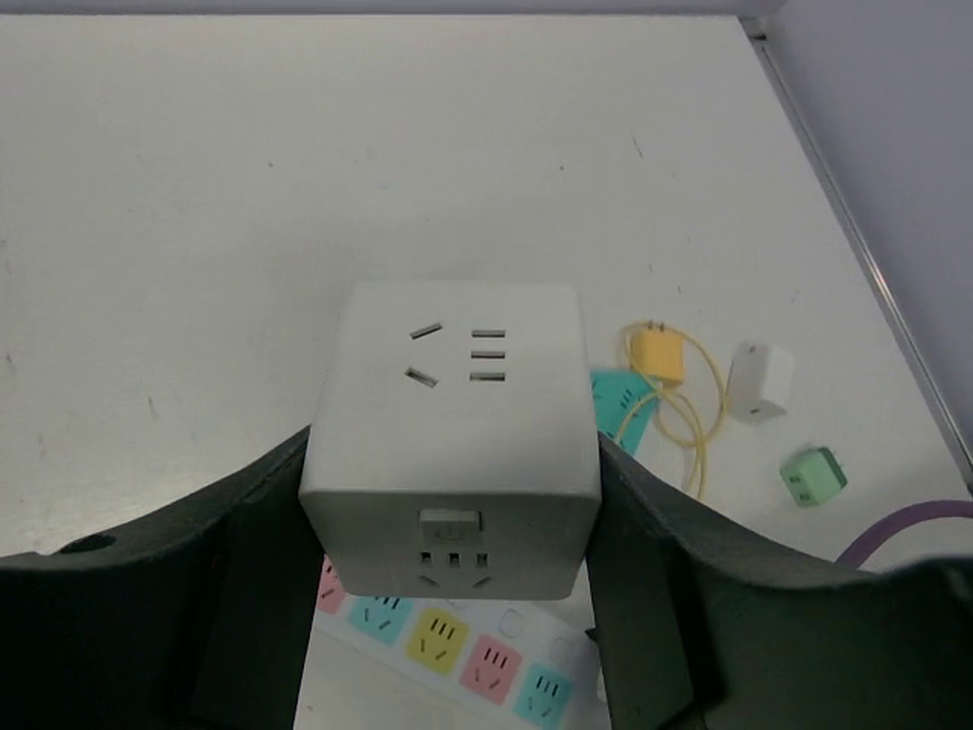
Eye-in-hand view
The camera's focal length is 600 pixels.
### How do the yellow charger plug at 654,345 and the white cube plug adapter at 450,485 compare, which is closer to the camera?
the white cube plug adapter

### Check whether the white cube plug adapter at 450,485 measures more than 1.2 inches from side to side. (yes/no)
yes

